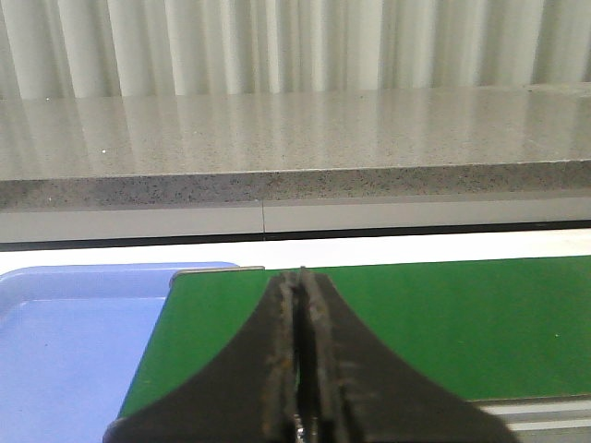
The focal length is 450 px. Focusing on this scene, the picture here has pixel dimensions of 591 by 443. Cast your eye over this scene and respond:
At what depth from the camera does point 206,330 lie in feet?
1.031

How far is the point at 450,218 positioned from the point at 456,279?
0.238 m

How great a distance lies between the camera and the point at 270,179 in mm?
550

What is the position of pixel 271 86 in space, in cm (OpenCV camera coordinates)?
(-5.7, -26.9, 106.0)

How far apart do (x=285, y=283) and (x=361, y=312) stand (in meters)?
0.232

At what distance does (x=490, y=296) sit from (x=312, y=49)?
815 mm

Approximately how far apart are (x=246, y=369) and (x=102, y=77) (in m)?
1.120

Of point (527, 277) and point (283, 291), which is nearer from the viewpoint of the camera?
point (283, 291)

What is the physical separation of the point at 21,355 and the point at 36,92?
83.9 centimetres

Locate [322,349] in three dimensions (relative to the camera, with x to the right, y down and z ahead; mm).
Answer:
(4, 25, 77)

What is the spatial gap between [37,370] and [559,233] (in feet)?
1.911

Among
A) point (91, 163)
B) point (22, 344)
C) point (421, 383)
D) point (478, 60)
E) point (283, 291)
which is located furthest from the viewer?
point (478, 60)

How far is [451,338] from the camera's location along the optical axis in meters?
0.297

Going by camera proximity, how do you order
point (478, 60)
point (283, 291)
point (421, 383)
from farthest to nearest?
point (478, 60), point (283, 291), point (421, 383)

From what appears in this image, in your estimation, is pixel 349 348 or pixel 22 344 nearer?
pixel 349 348

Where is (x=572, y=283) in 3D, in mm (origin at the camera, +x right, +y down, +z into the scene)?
(211, 63, 348)

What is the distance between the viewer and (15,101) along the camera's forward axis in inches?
41.67

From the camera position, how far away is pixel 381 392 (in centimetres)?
6.4

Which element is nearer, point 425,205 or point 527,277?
point 527,277

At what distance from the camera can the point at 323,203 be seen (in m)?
0.570

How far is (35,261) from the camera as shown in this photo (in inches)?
21.42

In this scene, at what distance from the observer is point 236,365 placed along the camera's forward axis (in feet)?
0.235

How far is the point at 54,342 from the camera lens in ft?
1.339
